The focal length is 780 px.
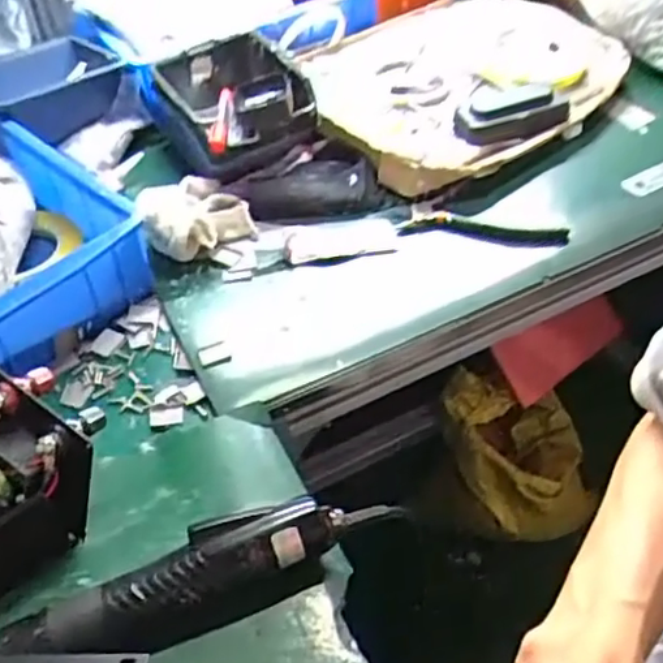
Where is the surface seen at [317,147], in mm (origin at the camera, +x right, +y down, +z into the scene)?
(-14, -173, 730)

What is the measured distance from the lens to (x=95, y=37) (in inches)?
30.25

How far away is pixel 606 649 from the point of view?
33.9cm

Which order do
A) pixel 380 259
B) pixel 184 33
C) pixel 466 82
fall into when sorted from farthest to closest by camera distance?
pixel 184 33, pixel 466 82, pixel 380 259

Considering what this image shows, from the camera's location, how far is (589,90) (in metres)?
0.730

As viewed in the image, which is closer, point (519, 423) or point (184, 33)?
point (184, 33)

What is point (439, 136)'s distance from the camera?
27.93 inches

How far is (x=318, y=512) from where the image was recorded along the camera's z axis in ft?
1.536

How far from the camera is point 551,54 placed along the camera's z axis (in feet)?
2.532

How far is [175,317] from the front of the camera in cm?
62.5

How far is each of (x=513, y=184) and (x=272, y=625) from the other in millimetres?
426

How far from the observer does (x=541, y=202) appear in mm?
667

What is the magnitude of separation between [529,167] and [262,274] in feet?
0.831

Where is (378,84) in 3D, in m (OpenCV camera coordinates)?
(0.046, -0.242, 0.760)

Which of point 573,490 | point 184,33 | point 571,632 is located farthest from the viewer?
point 573,490

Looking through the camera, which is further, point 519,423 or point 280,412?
point 519,423

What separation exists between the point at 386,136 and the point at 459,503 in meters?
0.622

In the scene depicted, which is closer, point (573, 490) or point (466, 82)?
point (466, 82)

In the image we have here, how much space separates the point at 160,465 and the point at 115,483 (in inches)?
1.27

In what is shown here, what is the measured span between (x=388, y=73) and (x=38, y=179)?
0.349 metres

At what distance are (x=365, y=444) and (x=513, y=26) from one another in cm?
65.7

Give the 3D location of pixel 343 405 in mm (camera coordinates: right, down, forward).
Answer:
(9, 59, 613)

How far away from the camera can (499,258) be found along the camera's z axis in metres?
0.640
